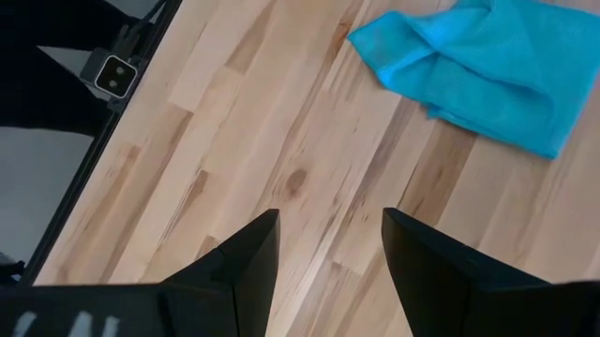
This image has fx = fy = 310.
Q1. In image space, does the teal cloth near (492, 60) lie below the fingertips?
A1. No.

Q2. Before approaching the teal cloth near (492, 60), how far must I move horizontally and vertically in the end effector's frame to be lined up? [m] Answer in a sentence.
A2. The gripper should go 0.174 m to the right and 0.051 m up.

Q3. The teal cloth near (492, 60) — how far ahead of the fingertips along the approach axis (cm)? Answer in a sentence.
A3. Ignoring sideways offset, the teal cloth near (492, 60) is ahead of the fingertips along the gripper's pointing direction by 22.4 cm.

